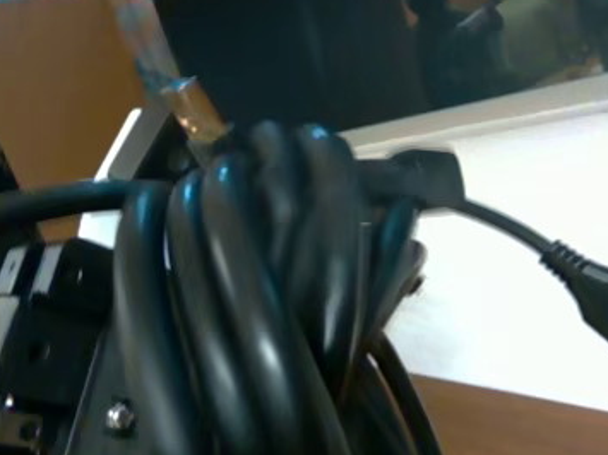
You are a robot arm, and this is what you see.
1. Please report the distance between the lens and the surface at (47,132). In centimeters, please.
It's roughly 91.5 cm from the lens.
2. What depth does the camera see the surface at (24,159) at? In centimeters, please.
88.3 cm from the camera.
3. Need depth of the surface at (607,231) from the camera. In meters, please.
The surface at (607,231) sits about 0.594 m away.
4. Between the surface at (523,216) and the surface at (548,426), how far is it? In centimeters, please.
The distance is about 26.2 cm.
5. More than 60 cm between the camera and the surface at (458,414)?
Yes.
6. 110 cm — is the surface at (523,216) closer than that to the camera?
Yes.
